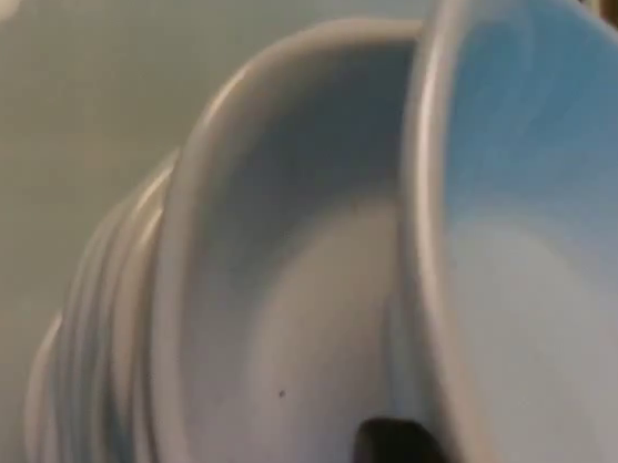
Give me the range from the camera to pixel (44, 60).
It's roughly 277mm from the lens.
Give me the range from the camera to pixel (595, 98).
It's roughly 189mm from the lens.
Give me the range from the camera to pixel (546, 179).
It's roughly 193mm from the lens.
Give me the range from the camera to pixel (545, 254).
It's roughly 194mm from the lens.
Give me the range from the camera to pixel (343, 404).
It's roughly 178mm from the lens.
